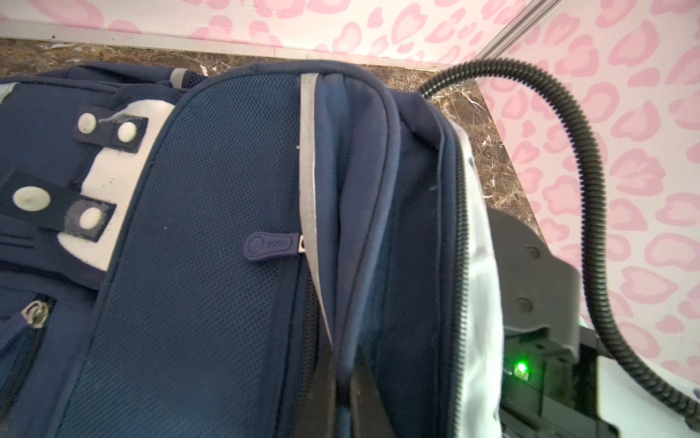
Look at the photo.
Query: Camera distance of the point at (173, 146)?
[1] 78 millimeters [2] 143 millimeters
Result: [2]
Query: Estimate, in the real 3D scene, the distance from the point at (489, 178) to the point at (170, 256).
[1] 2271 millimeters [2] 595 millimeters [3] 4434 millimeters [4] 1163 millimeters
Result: [2]
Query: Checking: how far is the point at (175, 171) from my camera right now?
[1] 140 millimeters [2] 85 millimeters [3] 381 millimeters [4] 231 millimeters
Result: [1]
